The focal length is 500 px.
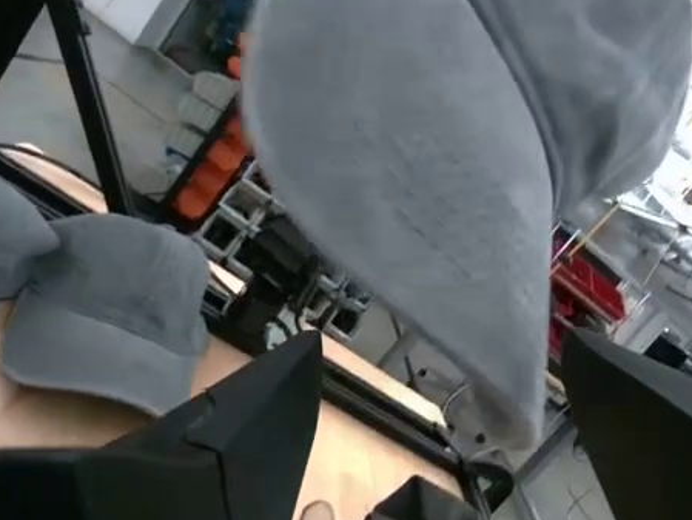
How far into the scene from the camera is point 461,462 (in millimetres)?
677

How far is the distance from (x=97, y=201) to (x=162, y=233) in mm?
217

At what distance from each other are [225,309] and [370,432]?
24.2 centimetres

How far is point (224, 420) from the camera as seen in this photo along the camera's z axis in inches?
2.64

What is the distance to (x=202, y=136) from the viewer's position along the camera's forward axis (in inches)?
100.06

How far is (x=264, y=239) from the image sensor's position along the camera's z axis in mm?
565

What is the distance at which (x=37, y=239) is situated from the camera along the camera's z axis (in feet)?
1.329

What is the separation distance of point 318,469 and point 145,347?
21.8 cm

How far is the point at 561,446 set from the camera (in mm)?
2769

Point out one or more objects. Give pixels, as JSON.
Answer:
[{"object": "hat", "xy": [435, 185]}]

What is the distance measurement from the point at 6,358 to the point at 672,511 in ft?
1.424

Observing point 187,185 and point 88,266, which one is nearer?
point 88,266

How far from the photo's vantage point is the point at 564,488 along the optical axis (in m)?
3.193

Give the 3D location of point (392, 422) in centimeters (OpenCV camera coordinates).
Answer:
(6.3, 21.7, 65.6)

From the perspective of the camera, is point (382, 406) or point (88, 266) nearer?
point (88, 266)

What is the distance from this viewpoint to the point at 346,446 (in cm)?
57.5

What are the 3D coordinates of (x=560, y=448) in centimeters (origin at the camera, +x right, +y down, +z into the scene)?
(125.6, 110.3, 277.0)

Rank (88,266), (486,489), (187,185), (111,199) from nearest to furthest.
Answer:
(88,266), (111,199), (486,489), (187,185)
